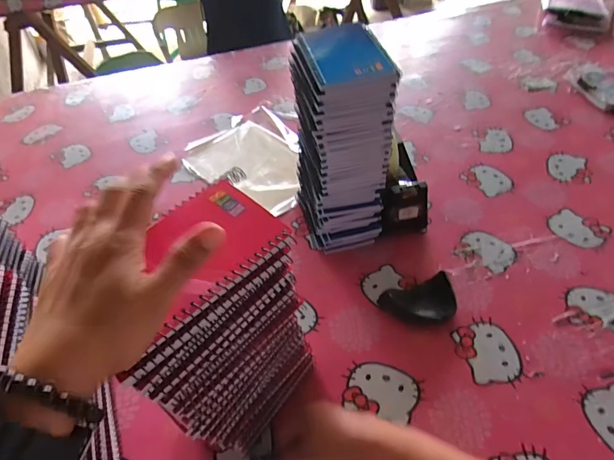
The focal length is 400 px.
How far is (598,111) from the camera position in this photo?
0.829m

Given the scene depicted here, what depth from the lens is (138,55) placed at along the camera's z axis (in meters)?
2.018

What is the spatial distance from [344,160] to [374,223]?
0.141 metres

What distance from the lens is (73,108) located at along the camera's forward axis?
952mm

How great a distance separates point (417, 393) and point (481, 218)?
0.319 meters

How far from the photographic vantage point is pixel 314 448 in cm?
36.9

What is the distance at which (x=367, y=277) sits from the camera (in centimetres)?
58.1

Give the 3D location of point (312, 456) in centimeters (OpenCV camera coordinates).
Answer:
(0.5, 21.1, 36.9)

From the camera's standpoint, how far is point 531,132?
0.801 m

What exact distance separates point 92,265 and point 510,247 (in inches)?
22.73

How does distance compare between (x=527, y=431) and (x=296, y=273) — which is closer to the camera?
(x=527, y=431)

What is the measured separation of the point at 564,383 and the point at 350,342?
10.06 inches

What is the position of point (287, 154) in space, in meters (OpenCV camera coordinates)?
(-0.037, -0.145, 0.761)

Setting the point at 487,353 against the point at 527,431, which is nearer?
the point at 527,431

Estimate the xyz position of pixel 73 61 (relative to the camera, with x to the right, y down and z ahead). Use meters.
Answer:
(-1.111, -0.807, 1.889)

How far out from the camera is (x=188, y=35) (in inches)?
93.71

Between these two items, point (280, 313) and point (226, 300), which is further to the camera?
point (280, 313)

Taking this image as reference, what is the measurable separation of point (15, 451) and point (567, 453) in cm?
49.9

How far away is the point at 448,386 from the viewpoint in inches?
18.72

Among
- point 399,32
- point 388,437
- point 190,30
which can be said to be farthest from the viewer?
point 190,30

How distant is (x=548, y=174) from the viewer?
27.98 inches

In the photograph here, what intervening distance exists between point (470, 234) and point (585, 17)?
37.14 inches

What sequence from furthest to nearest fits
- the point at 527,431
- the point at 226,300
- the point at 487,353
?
1. the point at 487,353
2. the point at 527,431
3. the point at 226,300
